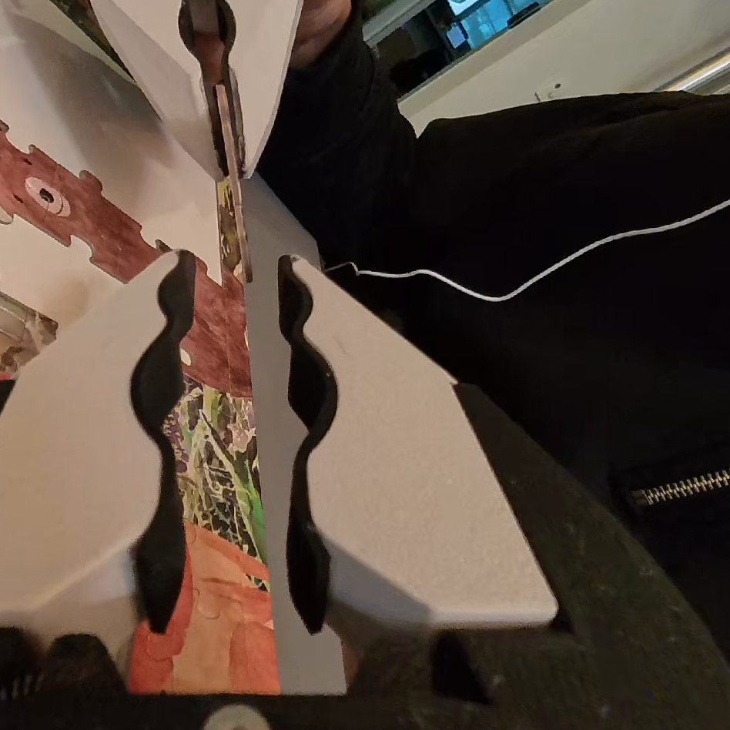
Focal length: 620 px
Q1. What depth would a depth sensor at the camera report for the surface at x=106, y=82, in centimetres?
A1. 25.9cm

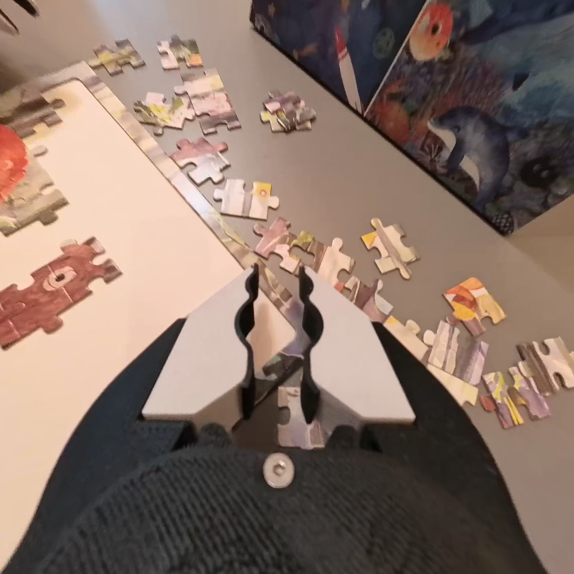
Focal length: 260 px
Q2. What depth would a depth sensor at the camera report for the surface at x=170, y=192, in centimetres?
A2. 18.6cm

